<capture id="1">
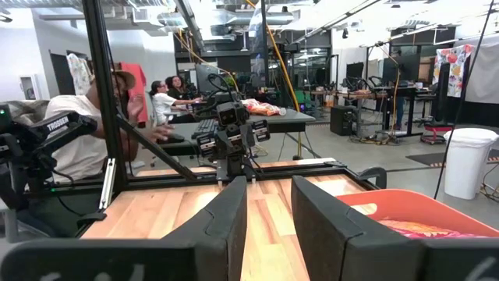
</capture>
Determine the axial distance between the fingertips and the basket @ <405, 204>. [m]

0.267

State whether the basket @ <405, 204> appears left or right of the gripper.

right

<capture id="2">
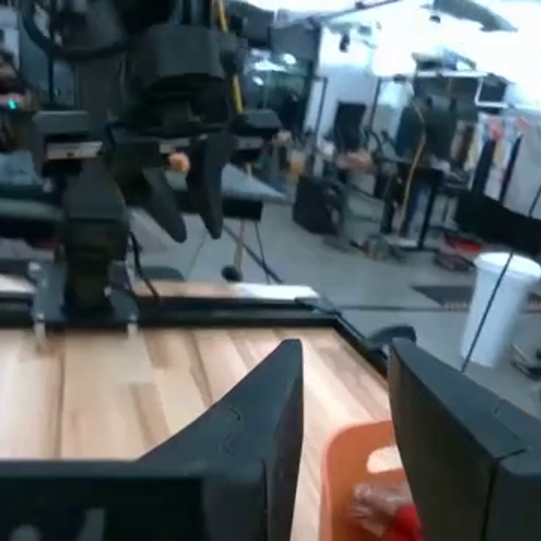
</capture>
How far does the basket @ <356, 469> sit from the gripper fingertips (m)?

0.243

